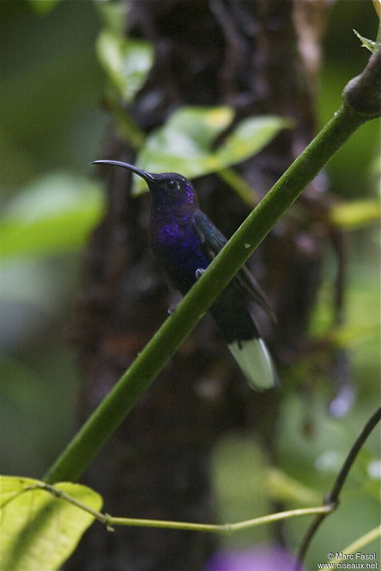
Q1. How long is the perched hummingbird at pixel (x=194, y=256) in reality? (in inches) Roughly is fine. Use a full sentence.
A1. A ruler laid along the perched hummingbird at pixel (x=194, y=256) would read about 5 in.

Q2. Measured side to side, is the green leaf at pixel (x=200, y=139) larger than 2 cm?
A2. Yes.

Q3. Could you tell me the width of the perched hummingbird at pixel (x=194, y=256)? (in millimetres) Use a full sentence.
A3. The real-world width of the perched hummingbird at pixel (x=194, y=256) is close to 31 mm.

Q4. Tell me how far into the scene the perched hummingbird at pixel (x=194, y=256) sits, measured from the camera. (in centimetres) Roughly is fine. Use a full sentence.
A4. The distance from the camera to the perched hummingbird at pixel (x=194, y=256) is 42 cm.

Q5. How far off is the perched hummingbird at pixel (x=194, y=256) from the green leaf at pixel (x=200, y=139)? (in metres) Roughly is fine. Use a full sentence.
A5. From the green leaf at pixel (x=200, y=139) to the perched hummingbird at pixel (x=194, y=256) it is 0.13 m.

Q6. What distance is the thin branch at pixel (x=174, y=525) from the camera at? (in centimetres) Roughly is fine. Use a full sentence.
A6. Relative to the camera, the thin branch at pixel (x=174, y=525) sits at a depth of 35 cm.

